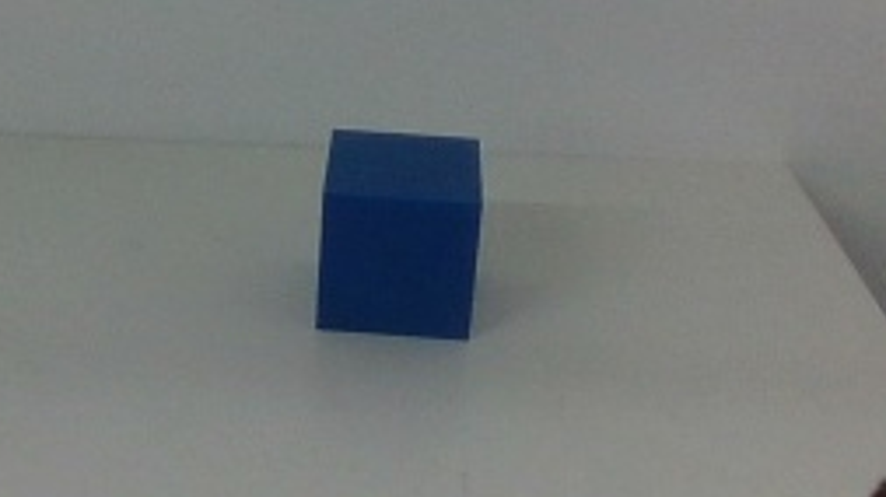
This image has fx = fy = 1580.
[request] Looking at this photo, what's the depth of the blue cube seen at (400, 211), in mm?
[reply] 493 mm
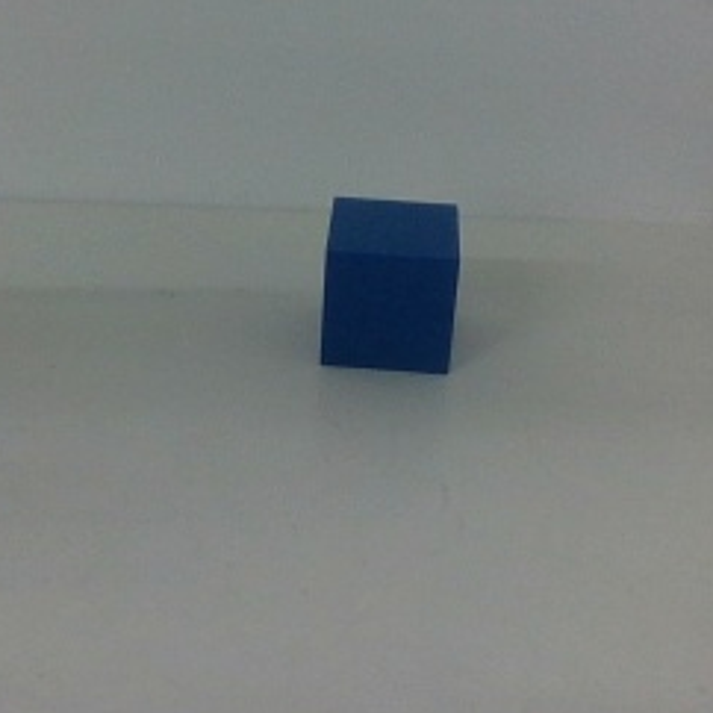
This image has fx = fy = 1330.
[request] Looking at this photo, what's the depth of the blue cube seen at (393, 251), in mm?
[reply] 495 mm
